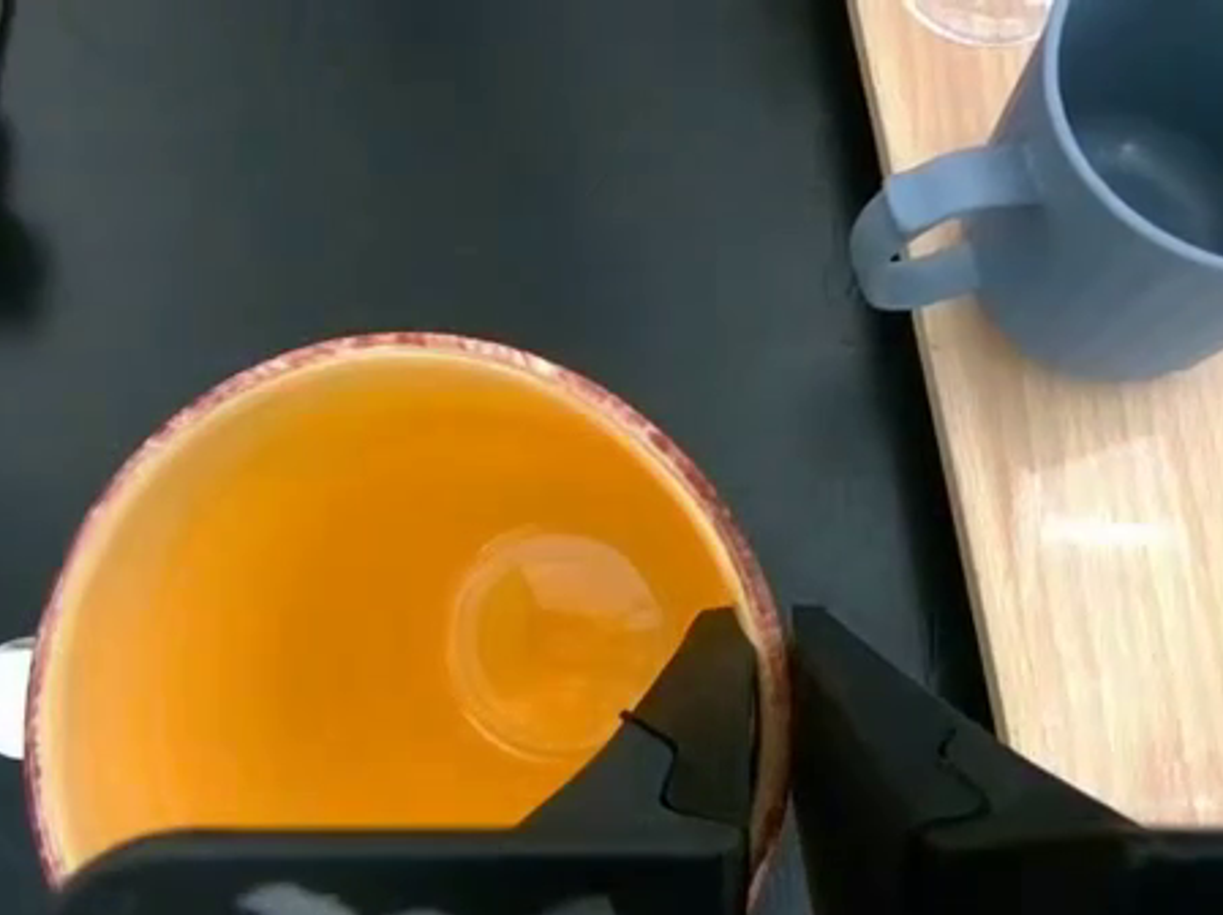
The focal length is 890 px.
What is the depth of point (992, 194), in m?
0.18
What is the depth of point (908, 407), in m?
0.29
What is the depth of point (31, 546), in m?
0.30
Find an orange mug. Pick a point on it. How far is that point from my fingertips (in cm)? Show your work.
Where the fingertips would meet: pixel (760, 649), depth: about 10.9 cm
Orange mug: pixel (404, 556), depth: about 13.2 cm
Forward = object depth - fingertip depth = 13.2 - 10.9 = 2.3 cm
Right of the fingertips: about -5.1 cm
Down from the fingertips: about -1.0 cm
Total distance = sqrt(forward^2 + right^2 + down^2) = sqrt(2.3^2 + (-5.1)^2 + (-1.0)^2) = 5.7 cm
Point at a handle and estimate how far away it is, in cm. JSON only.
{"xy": [965, 181], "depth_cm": 17.8}
